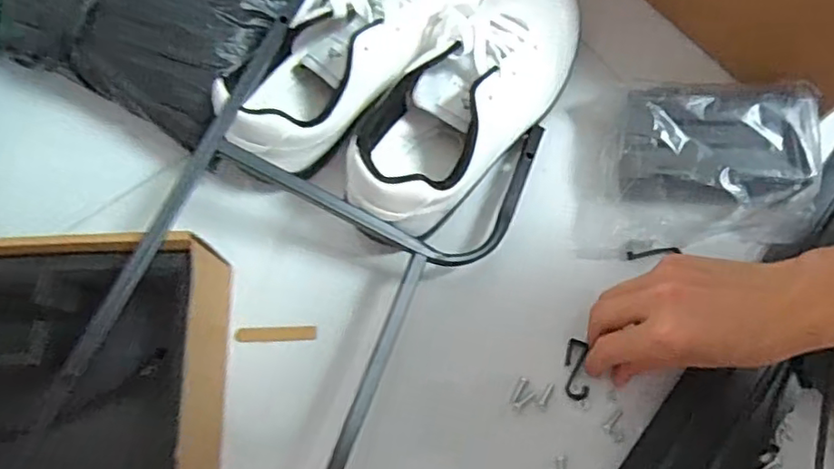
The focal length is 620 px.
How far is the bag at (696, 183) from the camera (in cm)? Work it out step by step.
Endpoints: (572, 171), (822, 171)
Physical size ≈ 18.9 cm
Apparent size = 822 - 572 = 250 px
Depth = focal length × physical size / apparent size = 620 × 18.9 / 250 = 46.9 cm
